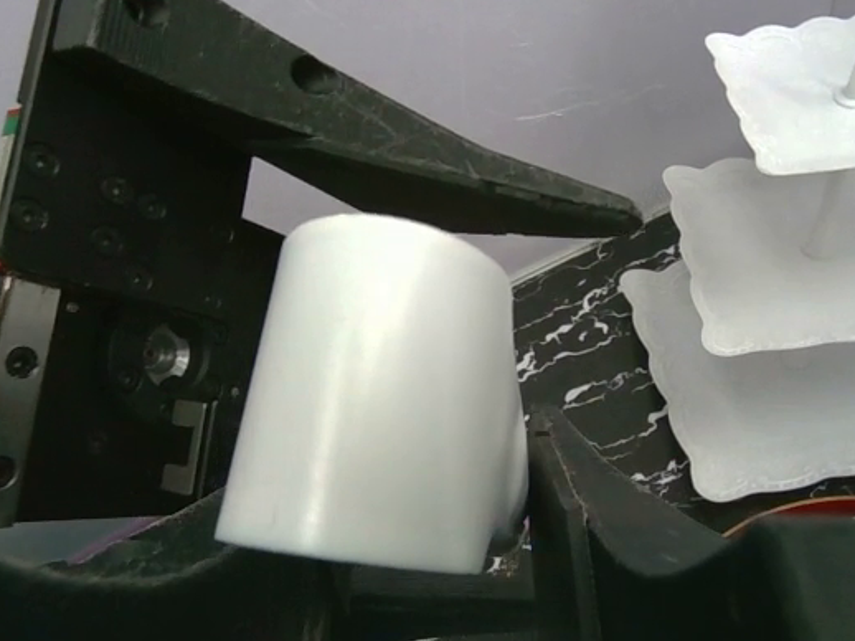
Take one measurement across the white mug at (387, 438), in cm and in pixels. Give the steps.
True size ≈ 4.3 cm
Edges: (359, 562), (435, 229)
Size in the image = √((435 - 359)² + (562 - 229)²) = 342 px
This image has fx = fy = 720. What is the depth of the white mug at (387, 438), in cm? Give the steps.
Depth = focal length · true size / size in the image = 720 · 4.3 / 342 = 9.1 cm
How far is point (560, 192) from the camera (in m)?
0.158
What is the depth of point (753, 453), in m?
0.542
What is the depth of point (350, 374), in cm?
8.7
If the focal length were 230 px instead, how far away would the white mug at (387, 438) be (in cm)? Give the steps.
Depth = focal length · true size / size in the image = 230 · 4.3 / 342 = 2.9 cm
